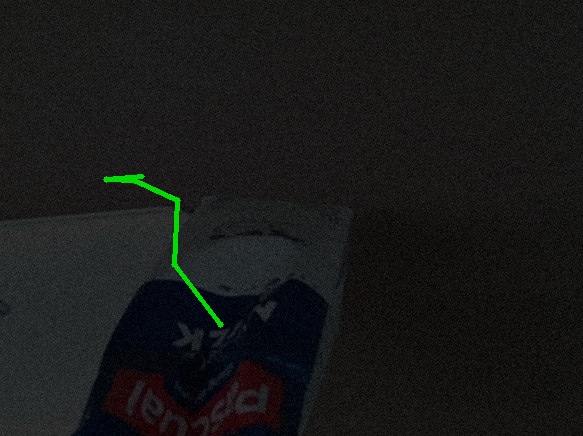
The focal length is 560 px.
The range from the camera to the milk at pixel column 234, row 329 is 15.4 cm.
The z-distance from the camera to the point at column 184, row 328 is 15.6 cm.
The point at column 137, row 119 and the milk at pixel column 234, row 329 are 32.3 cm apart.
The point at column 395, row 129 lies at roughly 42.3 cm from the camera.
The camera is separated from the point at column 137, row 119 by 43.9 cm.
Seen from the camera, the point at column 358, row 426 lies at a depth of 45.8 cm.
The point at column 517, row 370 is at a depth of 43.9 cm.
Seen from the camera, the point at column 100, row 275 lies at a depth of 45.9 cm.
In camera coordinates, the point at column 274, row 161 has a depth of 43.4 cm.
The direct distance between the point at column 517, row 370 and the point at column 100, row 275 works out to 34.1 cm.
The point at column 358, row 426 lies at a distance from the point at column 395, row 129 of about 23.9 cm.
